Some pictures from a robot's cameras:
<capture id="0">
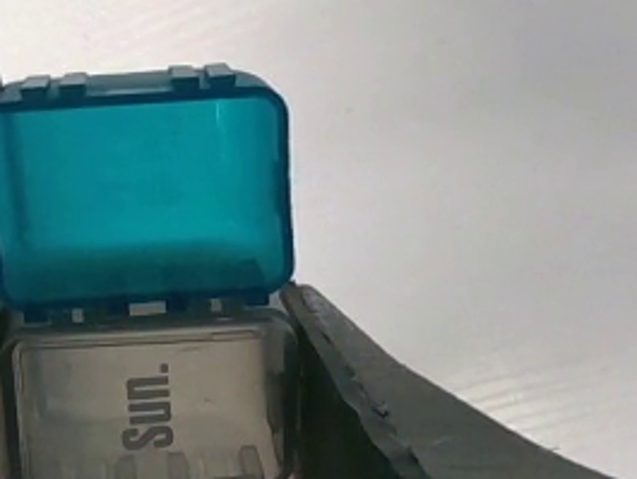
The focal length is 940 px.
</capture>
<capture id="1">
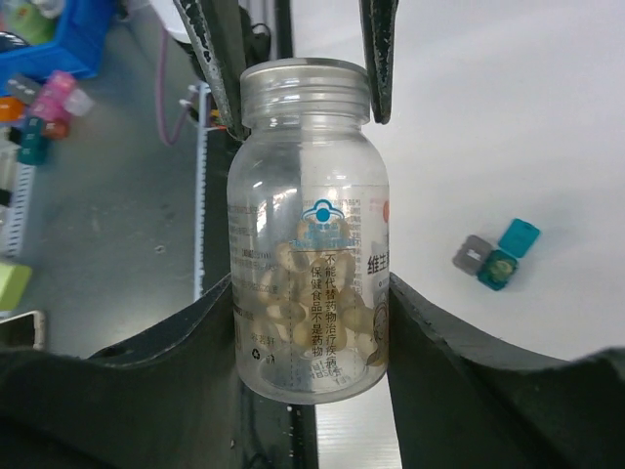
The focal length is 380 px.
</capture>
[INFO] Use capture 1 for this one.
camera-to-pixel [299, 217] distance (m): 0.101
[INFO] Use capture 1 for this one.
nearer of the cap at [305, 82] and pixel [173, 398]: pixel [173, 398]
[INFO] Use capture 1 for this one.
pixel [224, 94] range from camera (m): 0.113
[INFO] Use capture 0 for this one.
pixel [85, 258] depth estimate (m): 0.115
